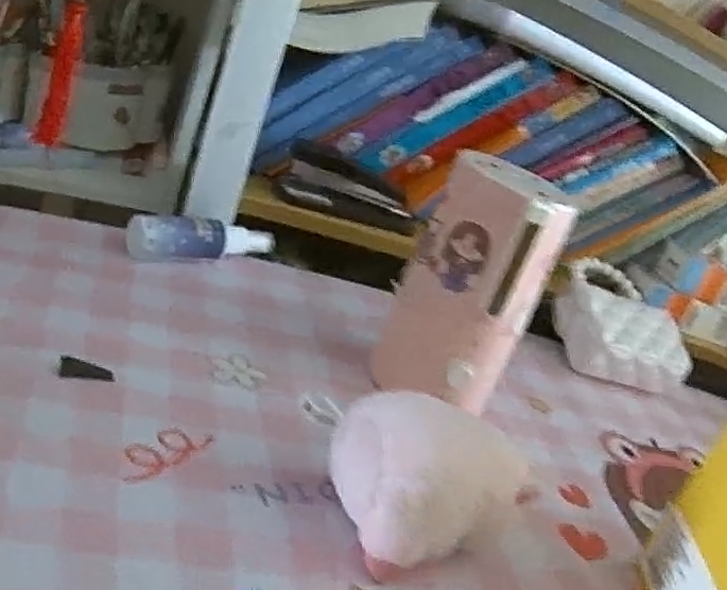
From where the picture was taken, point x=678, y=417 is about 687 millimeters away.
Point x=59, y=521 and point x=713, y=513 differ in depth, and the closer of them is point x=59, y=521.
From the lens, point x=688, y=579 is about 393 millimeters away.
